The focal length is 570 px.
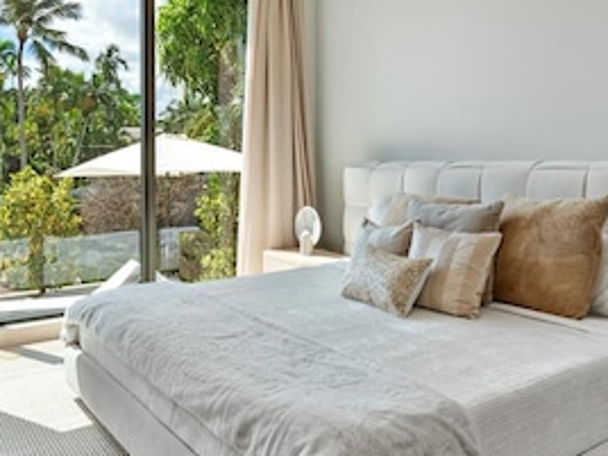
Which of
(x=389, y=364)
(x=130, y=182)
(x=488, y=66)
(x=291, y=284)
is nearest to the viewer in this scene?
(x=389, y=364)

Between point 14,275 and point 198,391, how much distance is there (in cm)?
246

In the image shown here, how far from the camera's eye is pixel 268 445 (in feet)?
4.71

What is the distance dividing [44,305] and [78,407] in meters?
1.25

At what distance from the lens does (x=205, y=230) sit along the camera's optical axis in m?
4.43

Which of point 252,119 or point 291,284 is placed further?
point 252,119

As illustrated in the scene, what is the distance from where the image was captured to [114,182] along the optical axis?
393cm

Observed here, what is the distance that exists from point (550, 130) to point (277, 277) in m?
1.66

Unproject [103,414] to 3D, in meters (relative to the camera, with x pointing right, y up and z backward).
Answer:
(-0.81, -0.73, -2.32)

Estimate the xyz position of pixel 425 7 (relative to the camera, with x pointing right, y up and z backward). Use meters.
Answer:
(0.79, 1.47, -3.74)

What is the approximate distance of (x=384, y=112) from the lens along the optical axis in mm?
4129

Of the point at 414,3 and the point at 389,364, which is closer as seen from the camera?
the point at 389,364

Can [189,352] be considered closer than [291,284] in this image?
Yes

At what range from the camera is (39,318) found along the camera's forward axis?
12.2 ft

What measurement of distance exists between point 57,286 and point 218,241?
4.08 feet

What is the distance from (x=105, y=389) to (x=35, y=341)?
1650mm

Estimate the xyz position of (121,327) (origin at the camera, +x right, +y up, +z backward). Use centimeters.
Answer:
(-70, -37, -217)

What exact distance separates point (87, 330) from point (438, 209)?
5.45 ft

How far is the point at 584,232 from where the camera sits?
2440 millimetres

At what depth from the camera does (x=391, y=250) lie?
2.66 meters

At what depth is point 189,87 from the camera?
419cm

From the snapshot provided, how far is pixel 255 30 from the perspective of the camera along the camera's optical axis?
4.20 metres

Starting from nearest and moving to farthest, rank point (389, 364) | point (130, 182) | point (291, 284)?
1. point (389, 364)
2. point (291, 284)
3. point (130, 182)
